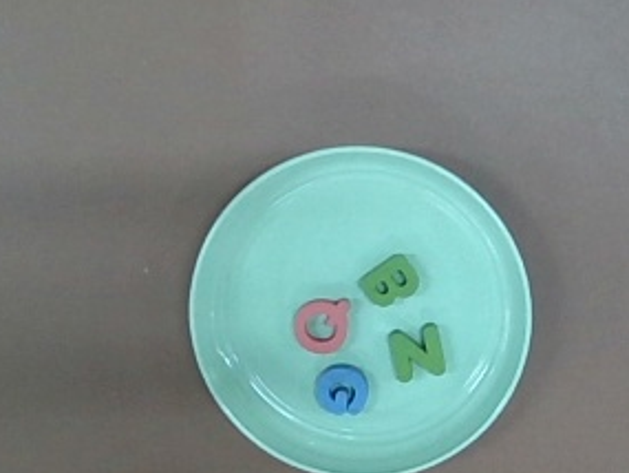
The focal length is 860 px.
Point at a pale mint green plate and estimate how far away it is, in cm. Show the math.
Location: (299, 239)
Opposite edges: (190, 312), (530, 312)
Size in pixels = 530 - 190 = 340 px
Physical size ≈ 19.6 cm
Distance = focal length · physical size / size in pixels = 860 · 19.6 / 340 = 49.6 cm
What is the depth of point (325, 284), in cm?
50.8
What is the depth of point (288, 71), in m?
0.483
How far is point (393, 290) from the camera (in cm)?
50.2
